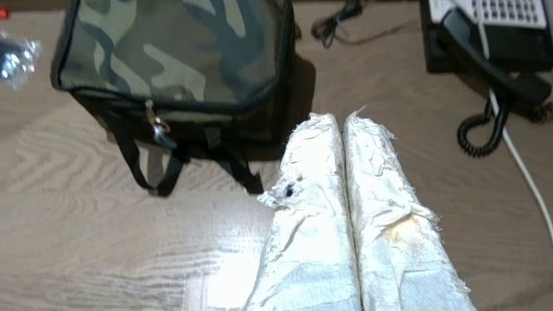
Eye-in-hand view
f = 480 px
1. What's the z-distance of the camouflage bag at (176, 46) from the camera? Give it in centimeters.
66.6 centimeters
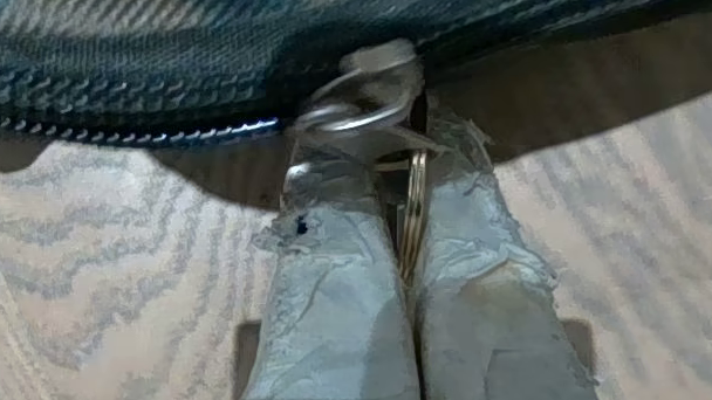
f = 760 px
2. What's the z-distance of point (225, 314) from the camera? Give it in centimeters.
24.5 centimeters
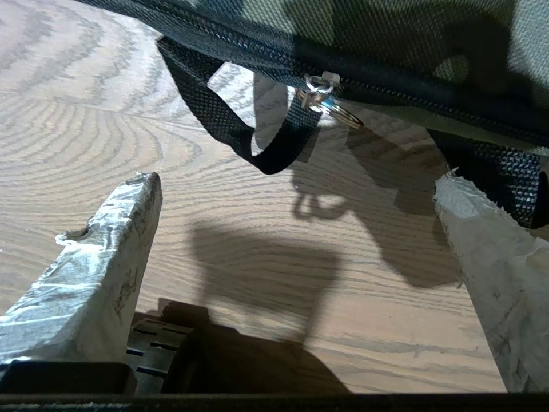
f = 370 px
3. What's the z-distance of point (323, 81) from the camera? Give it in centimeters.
12.0 centimeters
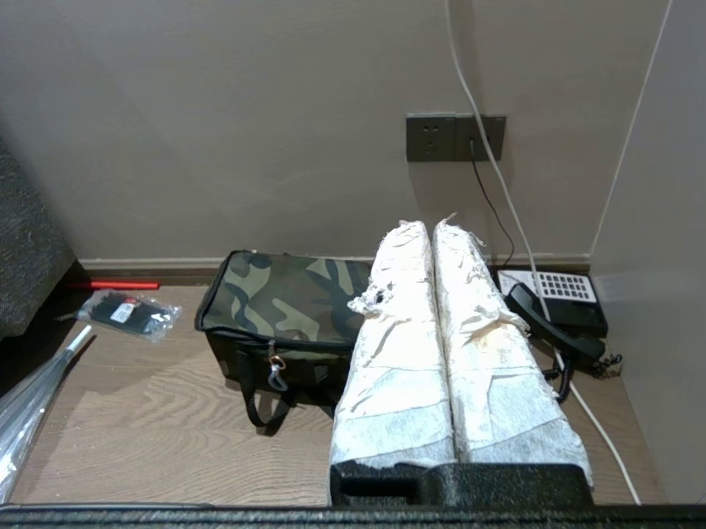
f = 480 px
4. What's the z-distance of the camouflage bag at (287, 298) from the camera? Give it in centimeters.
83.9 centimeters
